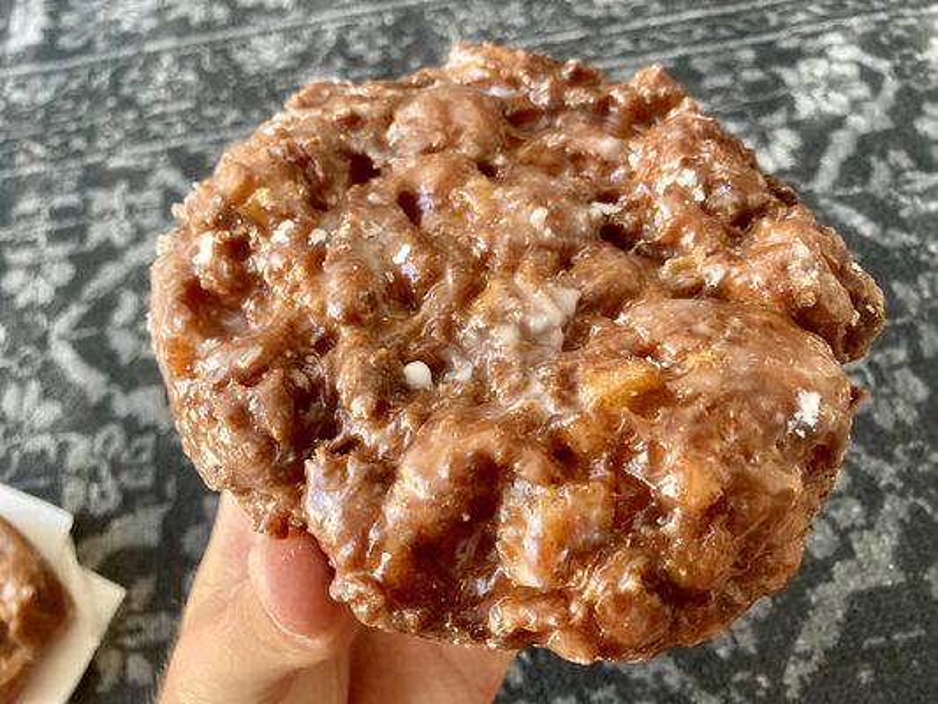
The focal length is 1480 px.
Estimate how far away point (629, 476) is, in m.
0.243
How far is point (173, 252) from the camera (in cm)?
28.4
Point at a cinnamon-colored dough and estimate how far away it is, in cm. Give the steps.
Pixel: (516, 352)
Endpoints: (162, 247), (843, 447)
Size in the image = √((843 - 162)² + (447 - 247)²) = 710 px
Real size ≈ 12.5 cm
Depth = focal length × real size / size in the image = 1480 × 12.5 / 710 = 26.1 cm
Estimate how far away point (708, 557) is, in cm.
24.1
